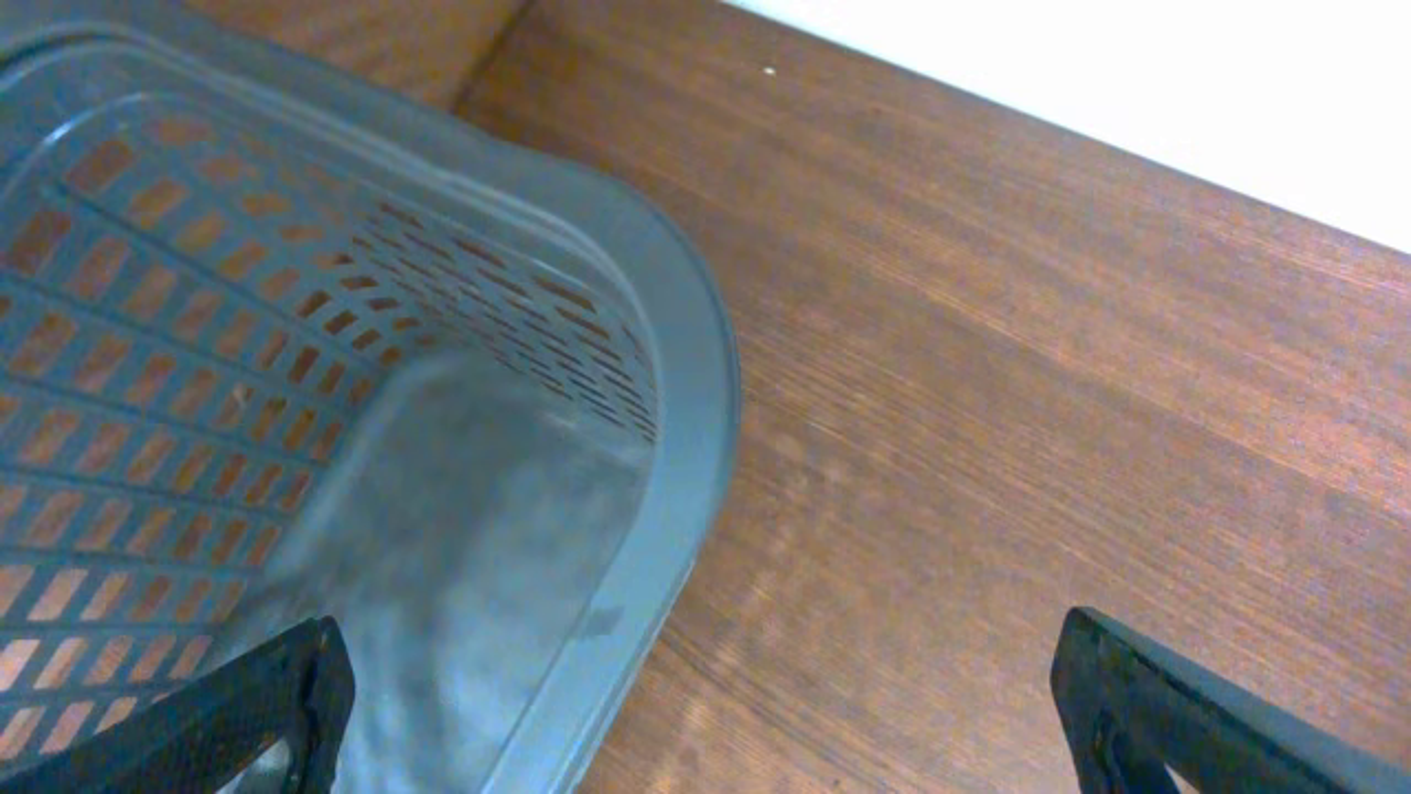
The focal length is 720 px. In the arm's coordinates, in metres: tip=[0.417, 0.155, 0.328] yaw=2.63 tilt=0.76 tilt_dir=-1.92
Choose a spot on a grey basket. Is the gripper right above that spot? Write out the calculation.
Grey basket: pixel (276, 239)
Going straight down, the gripper lands at: (795, 621)
Error right in the image: about -0.228 m
Error up in the image: about 0.169 m
Image right, in the arm's axes = (cos(yaw), sin(yaw)) = (cos(2.63), sin(2.63)) = (-0.872, 0.490)
Image up, in the arm's axes = (-sin(yaw), cos(yaw)) = (-0.490, -0.872)
Move = error right * image right + error up * image up = -0.228 * (-0.872, 0.490) + 0.169 * (-0.490, -0.872) = (0.116, -0.259) m
Target = tip + move = (0.417, 0.155) + (0.116, -0.259) = (0.533, -0.104) m
Length of the move = sqrt(0.116^2 + (-0.259)^2) = 0.284 m
Lined up (within 0.02 m)? 0.284 >= 0.02, so no
